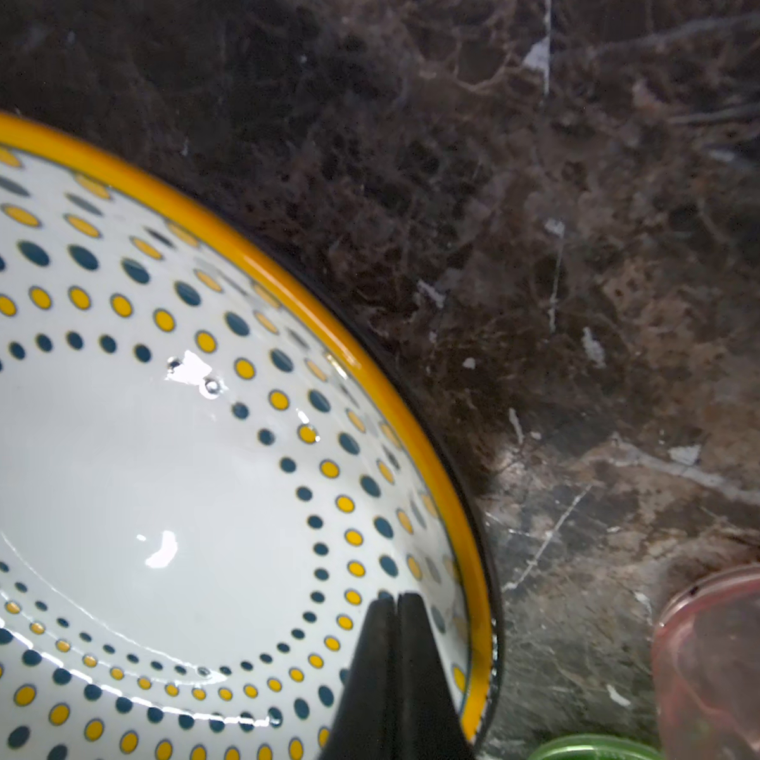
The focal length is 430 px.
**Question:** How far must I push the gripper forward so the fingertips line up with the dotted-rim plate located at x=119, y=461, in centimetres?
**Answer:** approx. 3.9 cm

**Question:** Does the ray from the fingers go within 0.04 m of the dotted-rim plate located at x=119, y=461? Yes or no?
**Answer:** no

